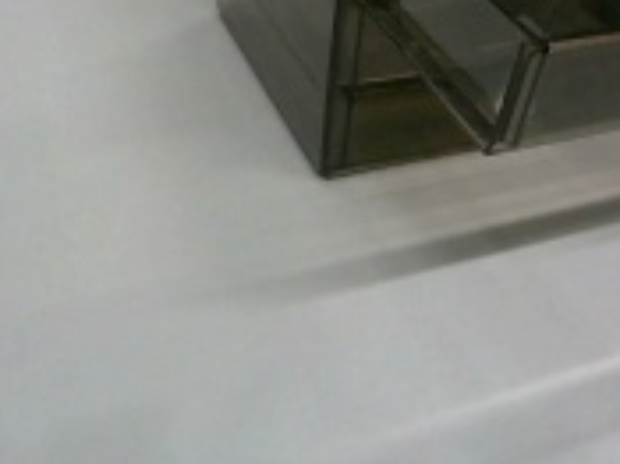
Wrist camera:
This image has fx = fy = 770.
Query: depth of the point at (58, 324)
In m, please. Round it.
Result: 0.22 m
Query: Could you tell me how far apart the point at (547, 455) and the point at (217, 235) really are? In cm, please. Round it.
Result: 12 cm
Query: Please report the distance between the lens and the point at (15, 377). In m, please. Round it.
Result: 0.21 m
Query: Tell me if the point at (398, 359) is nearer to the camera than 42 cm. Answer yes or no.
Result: yes
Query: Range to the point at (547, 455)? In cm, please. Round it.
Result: 20 cm
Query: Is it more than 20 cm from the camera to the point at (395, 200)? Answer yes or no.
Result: yes
